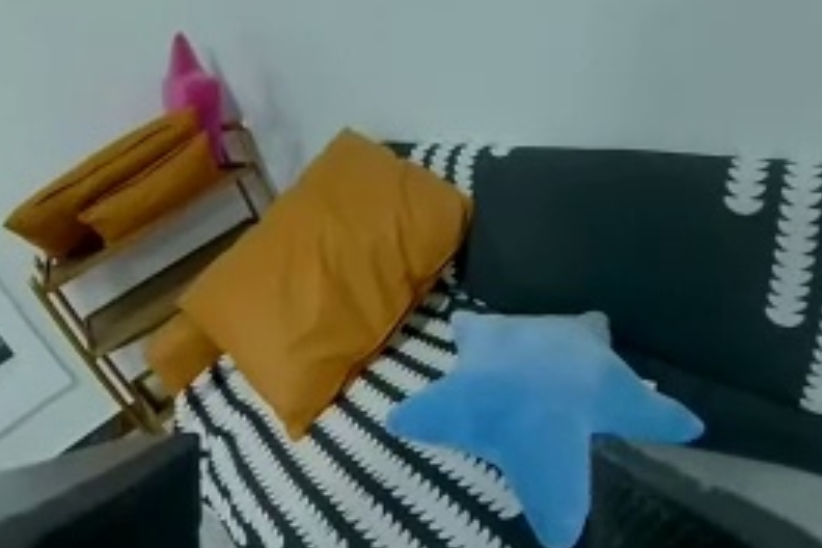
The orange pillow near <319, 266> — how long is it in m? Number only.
0.466

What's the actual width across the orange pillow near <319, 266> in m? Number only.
0.315

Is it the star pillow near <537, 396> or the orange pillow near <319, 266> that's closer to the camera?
star pillow

